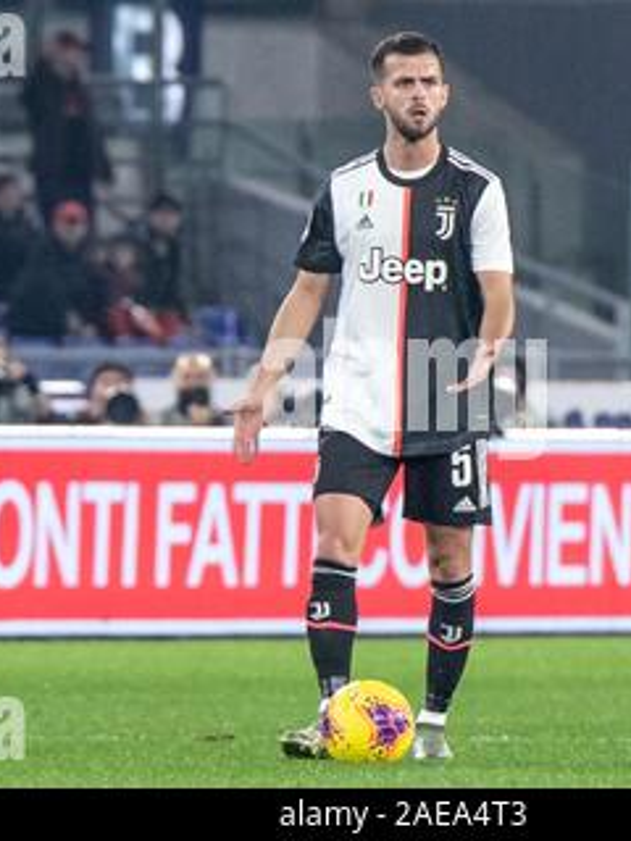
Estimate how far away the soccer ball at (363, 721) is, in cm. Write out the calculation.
Endpoints: (323, 721), (414, 721)
Physical span ≈ 27.8 cm
Span in the image = 414 − 323 = 91 px
Focal length ≈ 3890 px
Distance = focal length × physical span / span in the image = 3890 × 27.8 / 91 = 1188.4 cm
